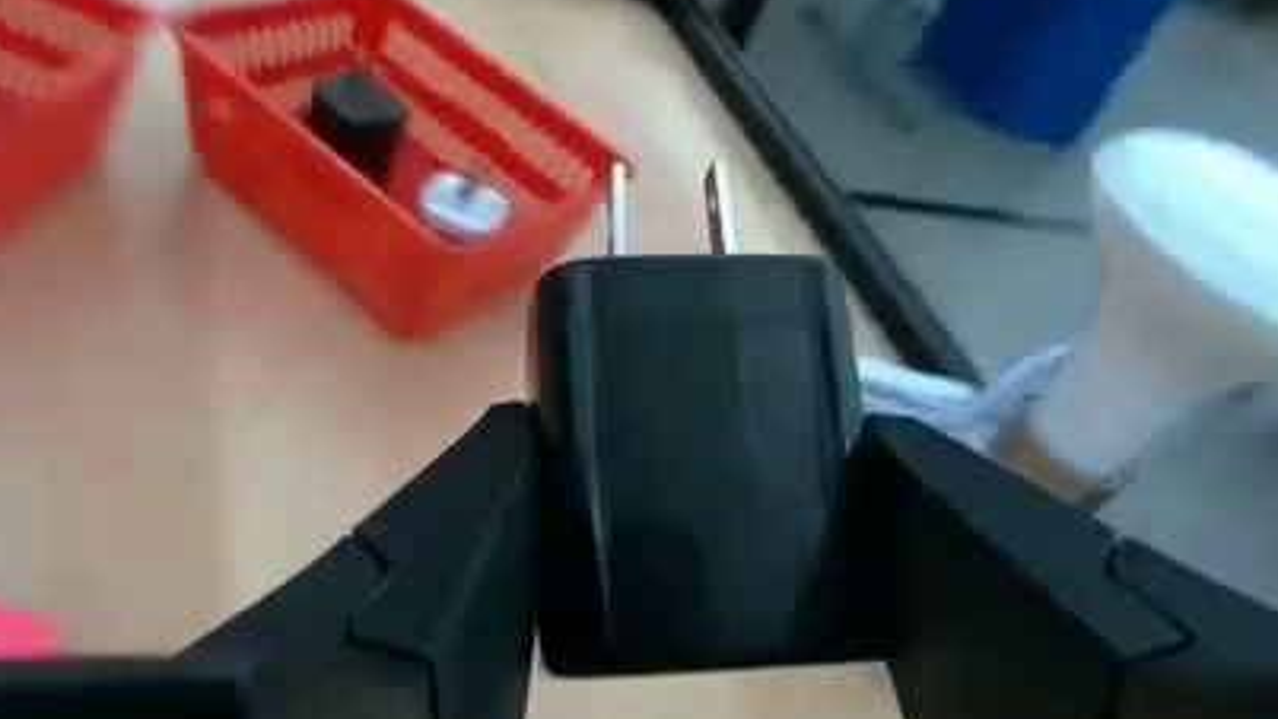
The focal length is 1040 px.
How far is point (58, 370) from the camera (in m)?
0.308
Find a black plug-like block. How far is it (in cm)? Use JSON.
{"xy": [694, 453], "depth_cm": 9.2}
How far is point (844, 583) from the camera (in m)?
0.091
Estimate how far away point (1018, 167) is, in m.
3.010
